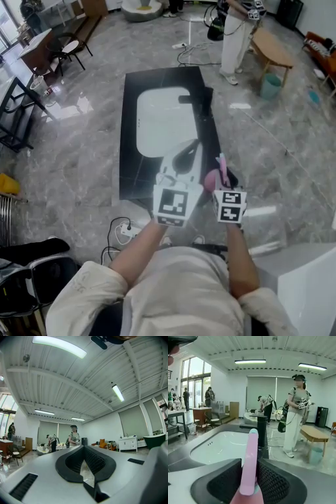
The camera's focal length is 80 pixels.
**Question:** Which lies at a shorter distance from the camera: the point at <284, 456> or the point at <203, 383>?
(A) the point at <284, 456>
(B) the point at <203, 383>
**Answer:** A

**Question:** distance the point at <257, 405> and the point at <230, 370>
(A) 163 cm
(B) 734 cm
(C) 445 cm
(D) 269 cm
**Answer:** D

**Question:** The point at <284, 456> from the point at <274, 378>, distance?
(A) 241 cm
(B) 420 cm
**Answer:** B

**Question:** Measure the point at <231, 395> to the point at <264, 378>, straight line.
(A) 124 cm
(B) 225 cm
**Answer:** B

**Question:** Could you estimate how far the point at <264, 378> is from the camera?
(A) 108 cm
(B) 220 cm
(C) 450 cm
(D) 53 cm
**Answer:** C

